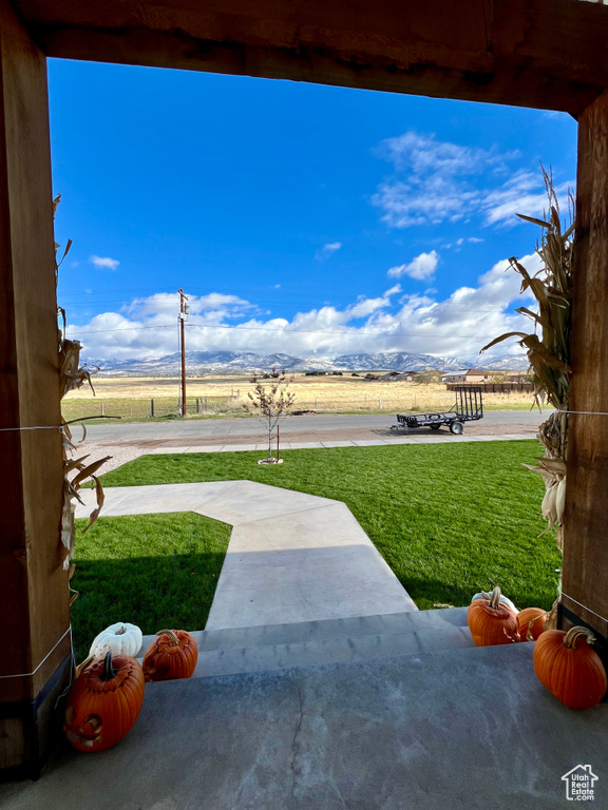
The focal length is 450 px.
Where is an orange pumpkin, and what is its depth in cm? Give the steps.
Pixel: (103, 702)
Endpoints: (77, 748), (129, 657)
Size in the image = sqrt((129 - 77)^2 + (748 - 657)^2) = 105 px
Real size ≈ 33.8 cm
Distance from the camera = focal length * real size / size in the image = 450 * 33.8 / 105 = 144.9 cm
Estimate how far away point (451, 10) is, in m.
1.49
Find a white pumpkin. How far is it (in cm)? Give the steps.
Pixel: (117, 640)
Endpoints: (89, 651), (141, 634)
Size in the image = sqrt((141 - 89)^2 + (651 - 634)^2) = 55 px
Real size ≈ 21.8 cm
Distance from the camera = focal length * real size / size in the image = 450 * 21.8 / 55 = 178.4 cm
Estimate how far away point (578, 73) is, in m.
1.55
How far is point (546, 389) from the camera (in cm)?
170.0
